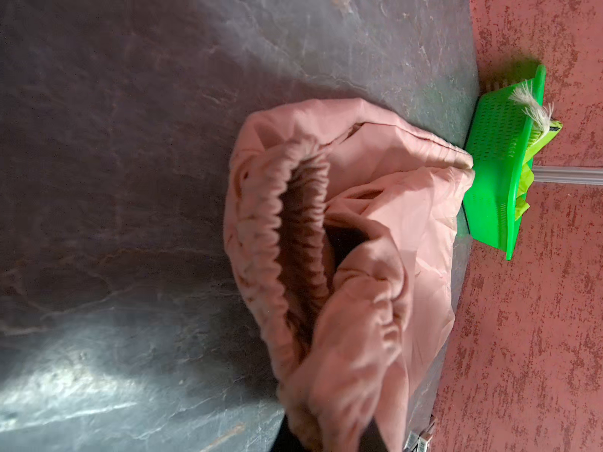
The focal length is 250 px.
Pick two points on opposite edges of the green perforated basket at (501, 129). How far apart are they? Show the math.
Actual size ≈ 32.3 cm
Opposite edges: (486, 243), (505, 87)
Size in pixels = √((505 - 486)² + (243 - 87)²) = 157 px
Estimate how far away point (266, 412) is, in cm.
18.0
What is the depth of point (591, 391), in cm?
59.1
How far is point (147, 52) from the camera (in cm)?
9.6
